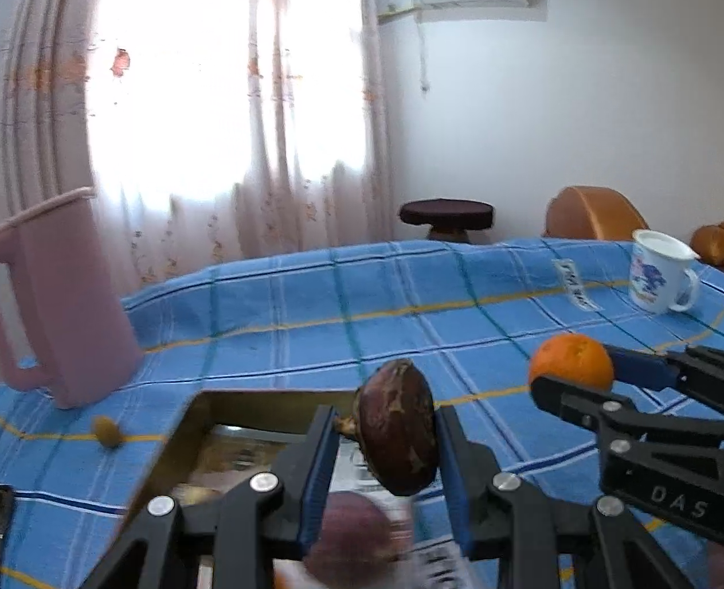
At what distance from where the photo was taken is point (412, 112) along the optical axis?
2346 mm

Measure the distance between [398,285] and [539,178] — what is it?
2273 mm

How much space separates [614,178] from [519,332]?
2.40m

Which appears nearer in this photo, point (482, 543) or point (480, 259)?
point (482, 543)

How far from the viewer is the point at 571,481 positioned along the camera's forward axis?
0.17 m

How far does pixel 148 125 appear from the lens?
0.85 meters

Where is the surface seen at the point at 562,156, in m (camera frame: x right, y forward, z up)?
(1.369, 2.030, 1.006)

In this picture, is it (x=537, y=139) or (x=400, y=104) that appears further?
(x=400, y=104)

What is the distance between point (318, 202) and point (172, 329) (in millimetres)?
1481

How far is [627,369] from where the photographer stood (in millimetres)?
143

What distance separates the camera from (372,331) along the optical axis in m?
0.37

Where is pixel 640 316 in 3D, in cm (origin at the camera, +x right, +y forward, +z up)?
(37.1, 35.9, -2.0)

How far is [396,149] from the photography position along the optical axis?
8.154ft

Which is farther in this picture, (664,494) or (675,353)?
(675,353)

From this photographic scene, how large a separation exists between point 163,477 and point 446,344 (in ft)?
0.91

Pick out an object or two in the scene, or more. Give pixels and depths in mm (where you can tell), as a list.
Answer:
- purple round fruit (353,543): 120 mm
- white printed mug (661,280): 341 mm
- small olive-coloured fruit (108,432): 220 mm
- pink kettle (52,303)
- open metal tin (207,412): 229 mm

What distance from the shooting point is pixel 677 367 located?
122 mm

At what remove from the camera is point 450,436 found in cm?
9.1
